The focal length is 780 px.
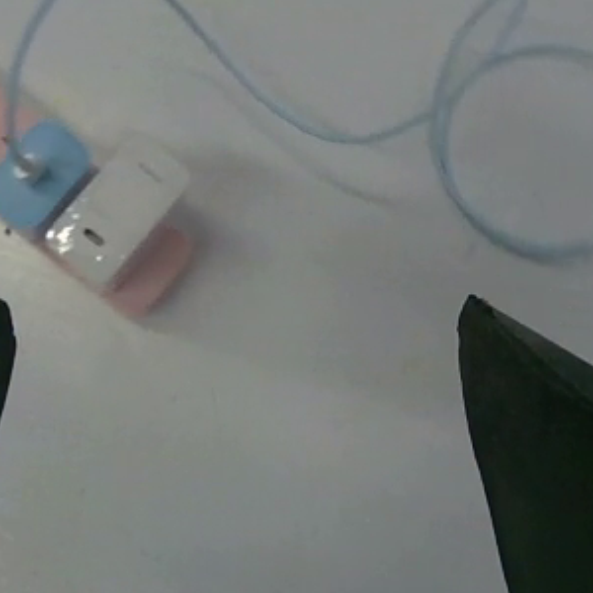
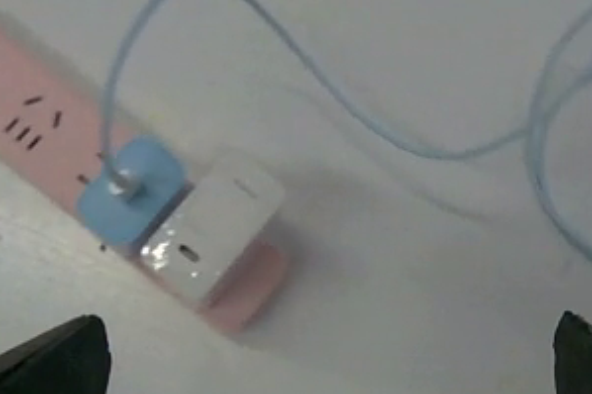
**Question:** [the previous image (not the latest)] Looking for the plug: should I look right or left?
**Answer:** left

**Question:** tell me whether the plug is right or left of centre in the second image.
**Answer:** left

